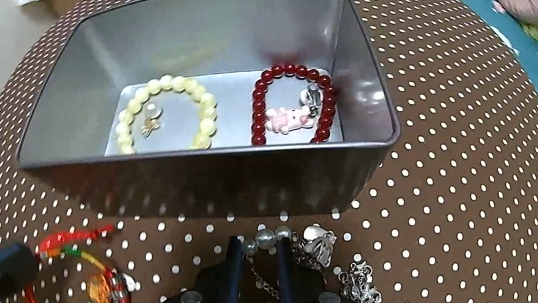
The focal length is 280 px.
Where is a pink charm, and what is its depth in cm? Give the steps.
Location: (281, 119)
Endpoints: (266, 122), (311, 118)
Apparent size = √((311 − 266)² + (122 − 118)²) = 45 px
True size ≈ 2.5 cm
Distance = focal length × true size / apparent size = 280 × 2.5 / 45 = 15.6 cm
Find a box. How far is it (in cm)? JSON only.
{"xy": [221, 33], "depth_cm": 13.8}
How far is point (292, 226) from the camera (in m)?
0.13
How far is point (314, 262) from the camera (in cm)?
12.5
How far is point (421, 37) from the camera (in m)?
0.18
